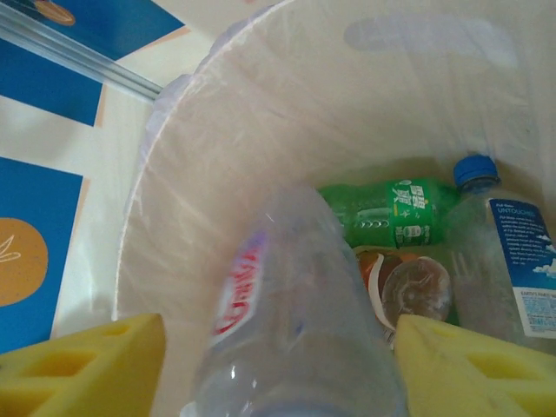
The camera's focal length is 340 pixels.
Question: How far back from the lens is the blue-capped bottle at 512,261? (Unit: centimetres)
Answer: 21.1 centimetres from the camera.

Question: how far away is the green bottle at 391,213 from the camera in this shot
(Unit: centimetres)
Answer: Its depth is about 28.5 centimetres.

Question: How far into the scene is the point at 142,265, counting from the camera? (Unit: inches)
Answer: Somewhere near 9.0 inches.

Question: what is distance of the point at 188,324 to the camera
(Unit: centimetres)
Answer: Roughly 24.2 centimetres from the viewpoint.

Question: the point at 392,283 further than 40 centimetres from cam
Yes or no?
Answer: no

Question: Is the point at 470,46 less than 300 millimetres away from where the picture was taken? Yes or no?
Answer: yes

